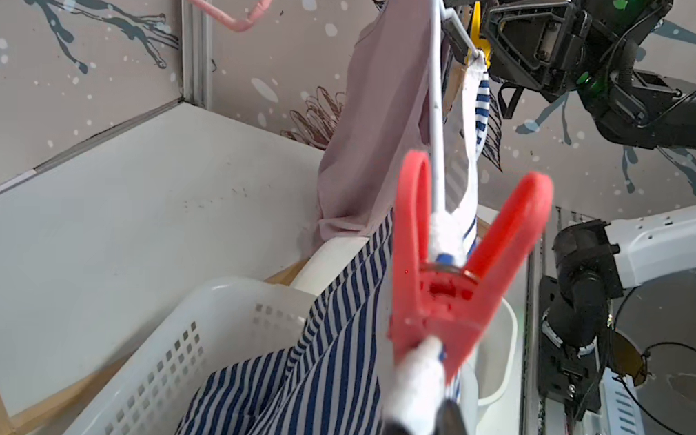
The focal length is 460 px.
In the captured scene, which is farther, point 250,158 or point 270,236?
point 250,158

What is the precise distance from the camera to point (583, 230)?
516 millimetres

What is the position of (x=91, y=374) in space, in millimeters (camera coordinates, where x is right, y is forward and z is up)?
(-235, 491, -134)

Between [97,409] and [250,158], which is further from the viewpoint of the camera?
[250,158]

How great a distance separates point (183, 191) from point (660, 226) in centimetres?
64.3

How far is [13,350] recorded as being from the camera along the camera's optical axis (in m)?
0.510

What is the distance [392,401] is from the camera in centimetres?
8.6

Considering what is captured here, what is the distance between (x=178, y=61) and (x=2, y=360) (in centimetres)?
64.5

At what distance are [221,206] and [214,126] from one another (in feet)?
0.793

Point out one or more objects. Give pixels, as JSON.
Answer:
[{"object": "red clothespin", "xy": [457, 274]}]

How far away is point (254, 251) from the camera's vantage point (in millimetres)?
658

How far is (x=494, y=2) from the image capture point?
1.121 feet

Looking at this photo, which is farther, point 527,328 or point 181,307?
point 527,328

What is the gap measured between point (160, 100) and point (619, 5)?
866mm

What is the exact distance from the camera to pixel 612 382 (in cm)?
54.9

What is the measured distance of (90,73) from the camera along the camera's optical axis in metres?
0.818

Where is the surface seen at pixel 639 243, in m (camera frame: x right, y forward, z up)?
(0.313, 0.467, -0.026)

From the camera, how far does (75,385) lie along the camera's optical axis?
0.478 meters
